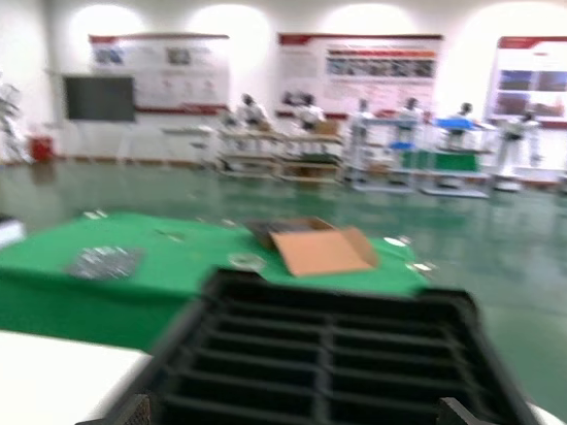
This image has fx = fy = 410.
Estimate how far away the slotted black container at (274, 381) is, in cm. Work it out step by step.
True size ≈ 33.3 cm
Edges: (141, 374), (505, 374)
Apparent size = 505 - 141 = 364 px
Depth = focal length · true size / apparent size = 410 · 33.3 / 364 = 37.5 cm
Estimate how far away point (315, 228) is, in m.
1.387
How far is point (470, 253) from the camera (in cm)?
370.4
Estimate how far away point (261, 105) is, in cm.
685.3
